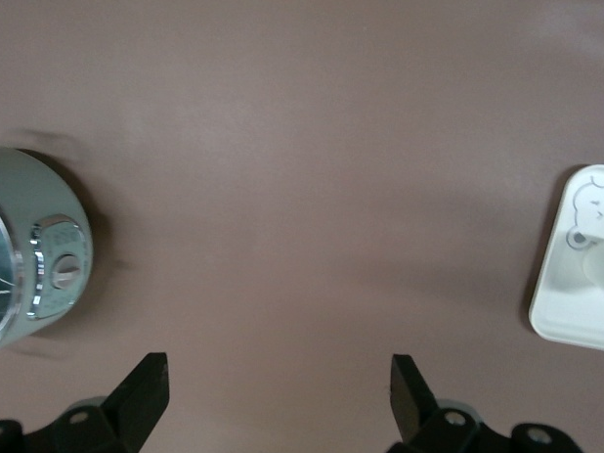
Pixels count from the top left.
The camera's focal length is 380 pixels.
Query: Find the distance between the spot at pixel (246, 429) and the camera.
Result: About 54.4 cm
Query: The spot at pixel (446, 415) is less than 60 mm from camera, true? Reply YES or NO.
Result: NO
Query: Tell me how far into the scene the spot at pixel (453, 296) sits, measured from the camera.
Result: About 48.8 cm
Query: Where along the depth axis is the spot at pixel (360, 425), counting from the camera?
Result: About 52.8 cm
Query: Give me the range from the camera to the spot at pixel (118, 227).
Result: About 51.3 cm
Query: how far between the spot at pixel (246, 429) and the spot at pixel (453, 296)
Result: About 34.7 cm
